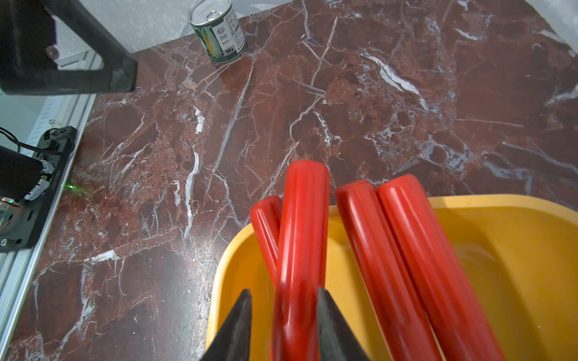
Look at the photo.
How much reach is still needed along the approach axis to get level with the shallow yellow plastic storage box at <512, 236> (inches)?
2.1 in.
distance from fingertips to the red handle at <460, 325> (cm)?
9.0 cm.
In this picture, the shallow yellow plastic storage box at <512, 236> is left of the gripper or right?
Right.
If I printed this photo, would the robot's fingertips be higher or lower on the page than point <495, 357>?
Higher.
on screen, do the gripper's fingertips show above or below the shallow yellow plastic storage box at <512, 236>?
Below.
